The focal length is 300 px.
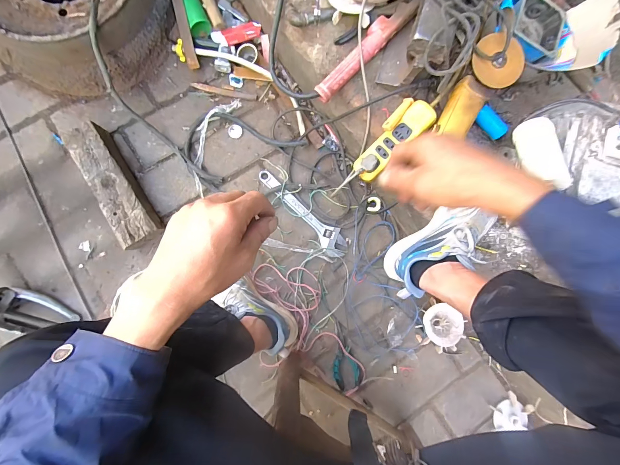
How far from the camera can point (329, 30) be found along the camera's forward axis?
0.657 metres

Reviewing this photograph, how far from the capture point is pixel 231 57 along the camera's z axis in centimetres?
77.2

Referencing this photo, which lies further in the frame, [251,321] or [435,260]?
[251,321]

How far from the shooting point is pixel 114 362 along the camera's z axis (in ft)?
0.739

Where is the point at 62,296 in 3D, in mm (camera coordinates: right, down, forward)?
(-595, 153, 719)

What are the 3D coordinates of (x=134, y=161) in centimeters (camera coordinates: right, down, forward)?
(-45.0, -18.2, 76.4)

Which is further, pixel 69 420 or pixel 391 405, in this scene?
pixel 391 405

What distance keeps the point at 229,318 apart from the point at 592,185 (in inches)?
25.69

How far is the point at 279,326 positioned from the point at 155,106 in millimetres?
647

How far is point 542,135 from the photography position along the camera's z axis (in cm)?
49.4

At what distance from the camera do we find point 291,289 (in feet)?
2.446

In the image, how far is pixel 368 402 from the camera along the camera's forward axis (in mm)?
748

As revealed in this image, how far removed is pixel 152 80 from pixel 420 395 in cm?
107.1

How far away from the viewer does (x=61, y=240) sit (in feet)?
2.379

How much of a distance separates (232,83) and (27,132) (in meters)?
0.520

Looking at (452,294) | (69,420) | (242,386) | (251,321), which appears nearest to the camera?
(69,420)

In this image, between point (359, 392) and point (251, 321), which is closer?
point (251, 321)

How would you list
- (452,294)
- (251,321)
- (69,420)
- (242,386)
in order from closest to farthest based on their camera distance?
1. (69,420)
2. (452,294)
3. (251,321)
4. (242,386)

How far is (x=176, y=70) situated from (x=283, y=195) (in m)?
0.443

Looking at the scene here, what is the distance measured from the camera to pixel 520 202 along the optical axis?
239 mm

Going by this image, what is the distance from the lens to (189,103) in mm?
780

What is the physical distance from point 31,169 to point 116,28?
0.400m

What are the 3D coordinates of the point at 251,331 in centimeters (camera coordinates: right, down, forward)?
(-11.6, 19.7, 59.2)
